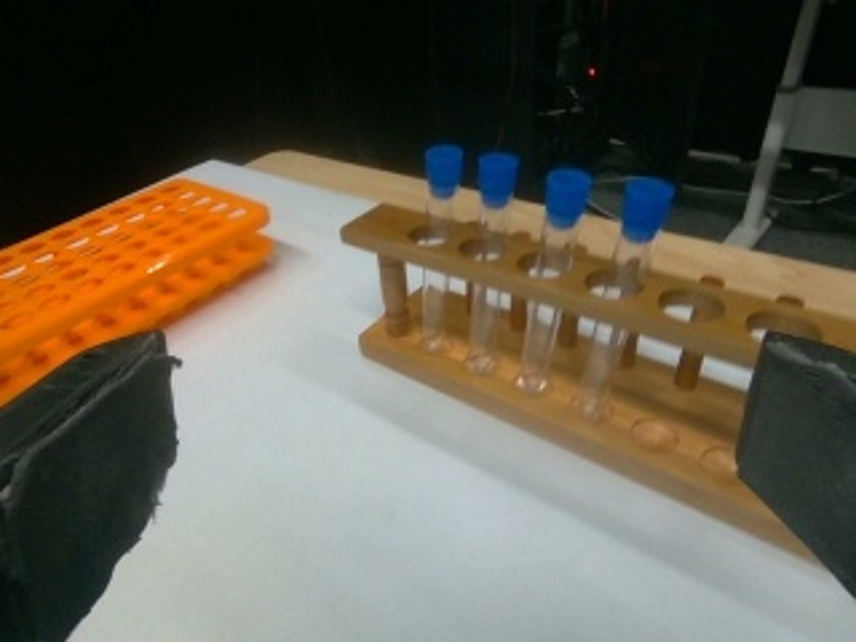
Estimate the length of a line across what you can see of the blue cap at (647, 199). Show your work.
True span ≈ 2.6 cm
Endpoints: (637, 241), (653, 176)
Span in the image = √((653 − 637)² + (241 − 176)²) = 67 px
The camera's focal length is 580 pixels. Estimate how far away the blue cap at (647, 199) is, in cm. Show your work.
Distance from the camera = focal length × true span ÷ span in the image = 580 × 2.6 ÷ 67 = 22.5 cm
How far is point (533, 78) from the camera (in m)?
1.504
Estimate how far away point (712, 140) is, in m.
1.964
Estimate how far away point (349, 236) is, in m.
0.296
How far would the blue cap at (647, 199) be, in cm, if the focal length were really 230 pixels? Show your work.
Distance from the camera = focal length × true span ÷ span in the image = 230 × 2.6 ÷ 67 = 8.9 cm
